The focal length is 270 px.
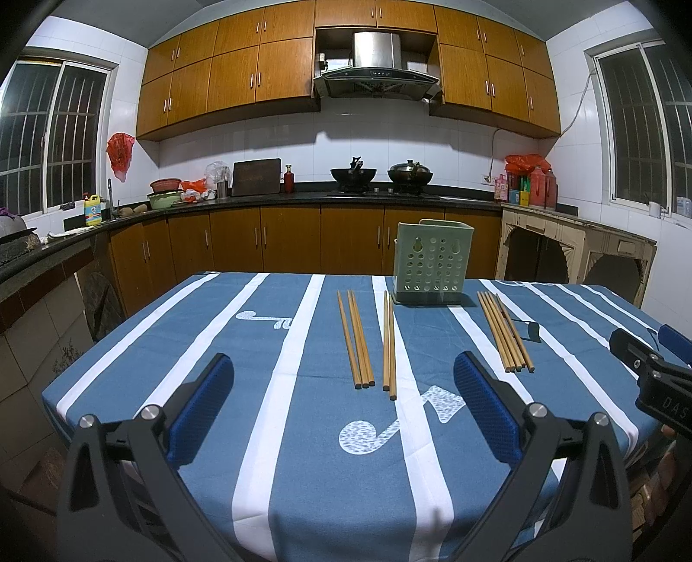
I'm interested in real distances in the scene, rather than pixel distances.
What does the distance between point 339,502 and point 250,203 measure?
65.70 inches

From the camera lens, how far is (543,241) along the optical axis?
5.030 feet

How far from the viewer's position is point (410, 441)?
0.198 metres

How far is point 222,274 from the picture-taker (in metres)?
0.605

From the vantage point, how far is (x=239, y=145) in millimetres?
1948

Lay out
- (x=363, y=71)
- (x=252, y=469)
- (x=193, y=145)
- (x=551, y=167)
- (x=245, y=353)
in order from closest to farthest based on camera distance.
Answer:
(x=252, y=469) → (x=245, y=353) → (x=363, y=71) → (x=551, y=167) → (x=193, y=145)

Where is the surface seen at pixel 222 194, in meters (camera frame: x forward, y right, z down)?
(1.998, -1.042, -0.746)

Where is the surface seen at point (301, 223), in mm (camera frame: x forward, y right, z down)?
(1587, -268, -358)

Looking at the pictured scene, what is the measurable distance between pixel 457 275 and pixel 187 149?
8.464 feet

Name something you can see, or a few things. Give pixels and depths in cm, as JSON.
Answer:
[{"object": "table", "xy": [259, 432], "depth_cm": 20.4}, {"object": "green perforated utensil holder", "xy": [432, 262], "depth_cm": 43.9}]

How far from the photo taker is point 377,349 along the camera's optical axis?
13.36 inches

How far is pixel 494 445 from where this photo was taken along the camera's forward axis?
0.069m

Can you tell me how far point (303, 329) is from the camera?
0.384 metres

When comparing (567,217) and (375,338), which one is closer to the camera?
(375,338)

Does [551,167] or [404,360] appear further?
[551,167]

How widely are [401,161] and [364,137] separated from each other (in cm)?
35.3

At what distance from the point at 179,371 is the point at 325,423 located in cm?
19.2

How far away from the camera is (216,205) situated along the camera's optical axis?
1566 millimetres
